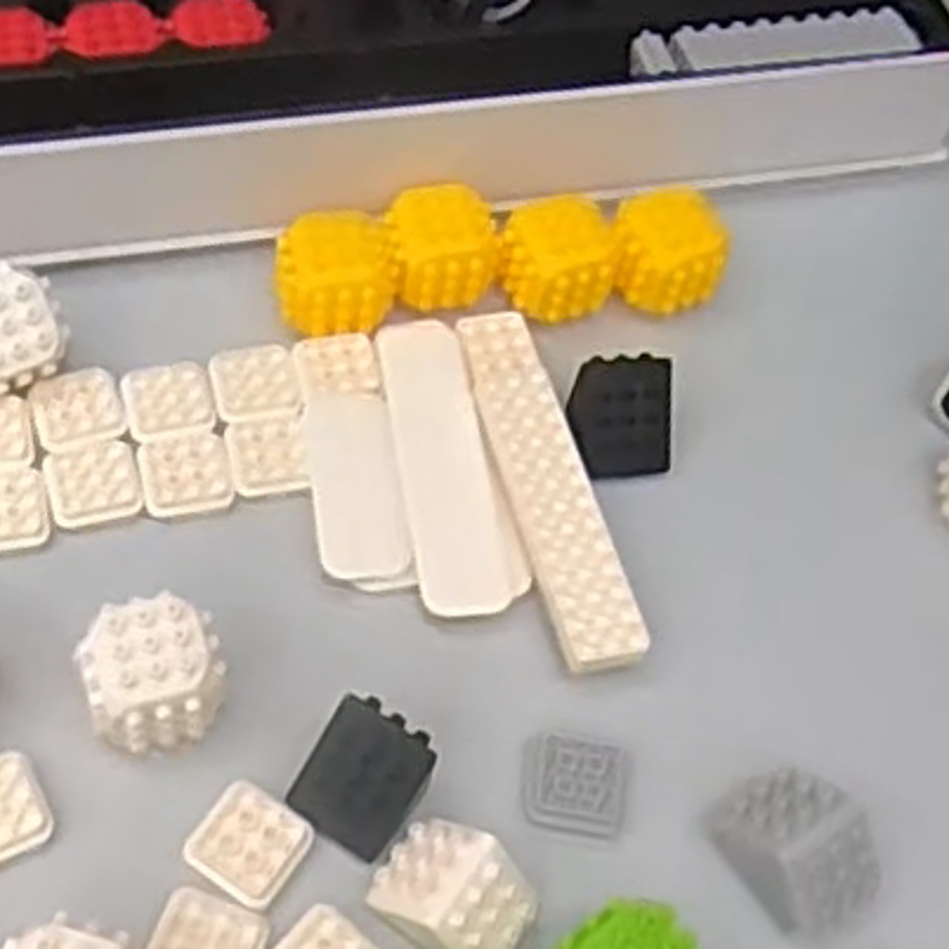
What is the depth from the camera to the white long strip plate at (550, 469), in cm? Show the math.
Edge pixels: (479, 314), (615, 667)
Physical size parallel to the image plane ~ 11.8 cm
Apparent size = sqrt((615 - 479)**2 + (667 - 314)**2) = 378 px
Focal length ~ 1420 px
Depth = focal length * physical size / apparent size = 1420 * 11.8 / 378 = 44.3 cm
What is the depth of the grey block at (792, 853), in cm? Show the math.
Edge pixels: (741, 781), (853, 920)
Physical size parallel to the image plane ~ 4.8 cm
Apparent size = sqrt((853 - 741)**2 + (920 - 781)**2) = 179 px
Depth = focal length * physical size / apparent size = 1420 * 4.8 / 179 = 38.1 cm
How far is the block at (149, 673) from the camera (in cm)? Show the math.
Edge pixels: (147, 596), (145, 754)
Physical size parallel to the image plane ~ 4.4 cm
Apparent size = sqrt((147 - 145)**2 + (754 - 596)**2) = 158 px
Depth = focal length * physical size / apparent size = 1420 * 4.4 / 158 = 39.5 cm
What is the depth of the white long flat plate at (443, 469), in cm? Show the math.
Edge pixels: (426, 319), (479, 616)
Physical size parallel to the image plane ~ 9.6 cm
Apparent size = sqrt((479 - 426)**2 + (616 - 319)**2) = 302 px
Depth = focal length * physical size / apparent size = 1420 * 9.6 / 302 = 45.1 cm
